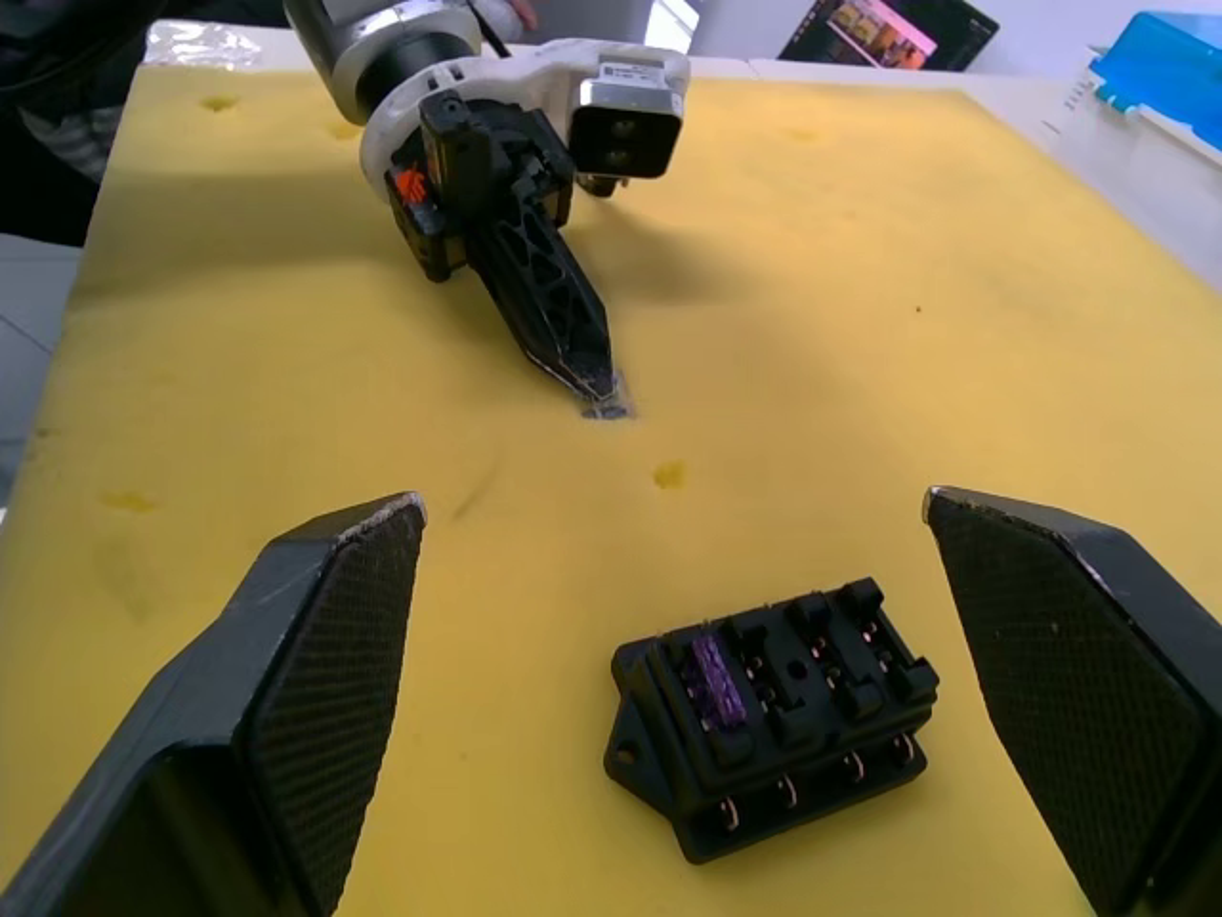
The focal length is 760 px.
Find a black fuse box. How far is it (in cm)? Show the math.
Pixel: (766, 717)
Edges: (607, 772), (929, 664)
Apparent size = √((929 - 607)² + (772 - 664)²) = 340 px
Physical size ≈ 7.9 cm
Distance = focal length × physical size / apparent size = 760 × 7.9 / 340 = 17.7 cm
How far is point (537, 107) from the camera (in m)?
0.275
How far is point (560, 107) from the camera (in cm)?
28.6
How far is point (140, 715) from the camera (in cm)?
5.8
